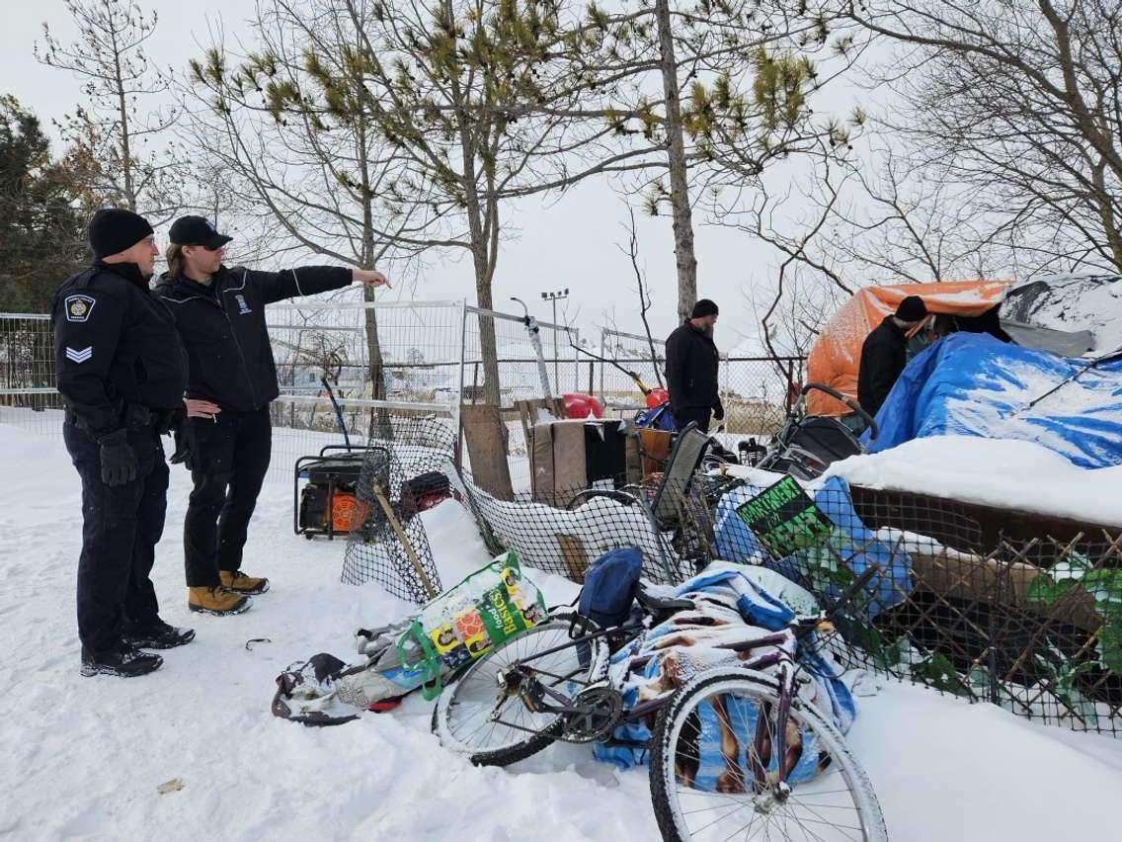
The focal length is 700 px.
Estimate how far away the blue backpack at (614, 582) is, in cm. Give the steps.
Edges: (626, 546), (602, 627)
Physical span ≈ 30.2 cm
Apparent span = √((626 − 602)² + (627 − 546)²) = 84 px
Distance = focal length × physical span / apparent span = 700 × 30.2 / 84 = 251.7 cm
